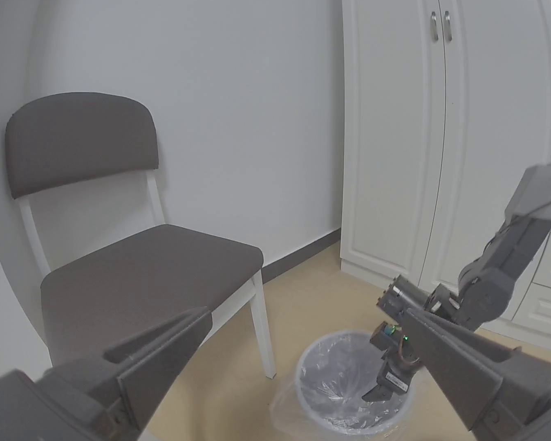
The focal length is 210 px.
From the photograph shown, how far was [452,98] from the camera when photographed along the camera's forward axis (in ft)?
1.473

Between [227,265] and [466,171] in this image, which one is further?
[466,171]

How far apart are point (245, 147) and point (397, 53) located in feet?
2.166

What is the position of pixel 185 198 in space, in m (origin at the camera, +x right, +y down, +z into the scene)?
(-0.301, -0.072, 0.688)

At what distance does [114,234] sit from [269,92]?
74.5 centimetres

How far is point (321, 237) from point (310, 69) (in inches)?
35.89

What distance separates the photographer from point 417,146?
591 mm

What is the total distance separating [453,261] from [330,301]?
0.519 m

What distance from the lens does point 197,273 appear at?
0.349 m

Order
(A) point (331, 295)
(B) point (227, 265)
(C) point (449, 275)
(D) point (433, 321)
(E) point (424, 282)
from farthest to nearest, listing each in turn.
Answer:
(A) point (331, 295) > (E) point (424, 282) > (C) point (449, 275) > (B) point (227, 265) > (D) point (433, 321)

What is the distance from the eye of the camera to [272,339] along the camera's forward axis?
0.705m

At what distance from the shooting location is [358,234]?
899 millimetres

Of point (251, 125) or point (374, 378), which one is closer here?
point (374, 378)

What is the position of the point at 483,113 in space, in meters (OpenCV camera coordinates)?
(0.605, -0.313, 0.392)

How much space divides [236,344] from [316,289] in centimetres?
43.3

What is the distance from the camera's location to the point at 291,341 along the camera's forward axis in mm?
687

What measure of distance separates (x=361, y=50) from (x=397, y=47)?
151 millimetres

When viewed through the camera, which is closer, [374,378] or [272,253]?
[374,378]

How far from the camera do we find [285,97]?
0.822m

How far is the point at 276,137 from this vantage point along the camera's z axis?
2.806 feet

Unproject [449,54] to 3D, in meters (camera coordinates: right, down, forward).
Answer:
(0.524, -0.520, 0.401)

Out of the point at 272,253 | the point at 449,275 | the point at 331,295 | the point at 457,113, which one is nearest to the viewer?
the point at 457,113

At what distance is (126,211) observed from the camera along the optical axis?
561 mm
